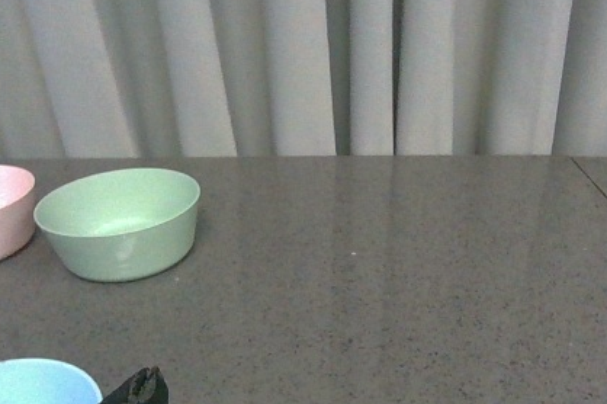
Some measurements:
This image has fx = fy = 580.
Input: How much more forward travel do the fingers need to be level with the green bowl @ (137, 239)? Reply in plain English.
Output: Projected onto the approach axis, the distance from the fingertips to the green bowl @ (137, 239) comes to 0.260 metres.
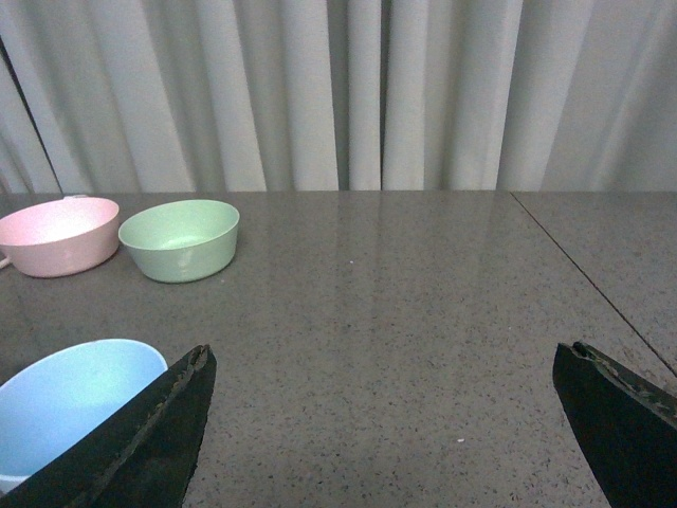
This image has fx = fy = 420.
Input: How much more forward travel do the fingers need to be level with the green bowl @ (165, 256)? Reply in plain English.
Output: Projected onto the approach axis, the distance from the fingertips to the green bowl @ (165, 256) comes to 0.251 metres.
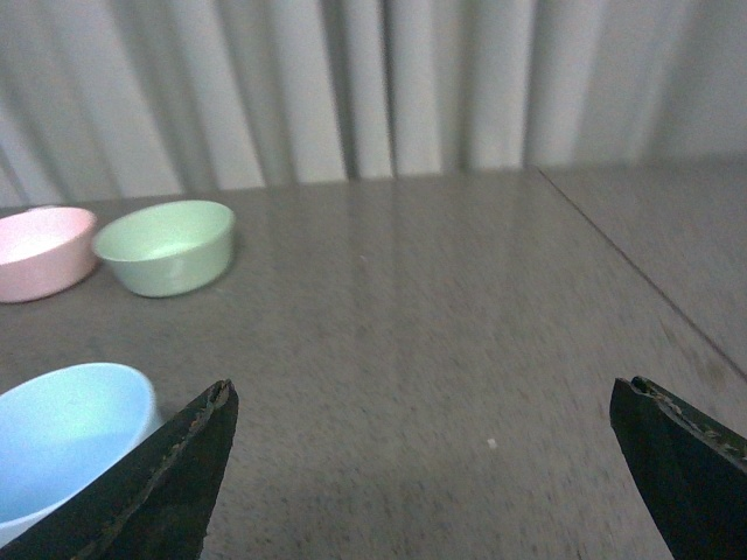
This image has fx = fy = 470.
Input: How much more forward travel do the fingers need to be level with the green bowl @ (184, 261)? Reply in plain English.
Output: Projected onto the approach axis, the distance from the fingertips to the green bowl @ (184, 261) comes to 0.257 metres.
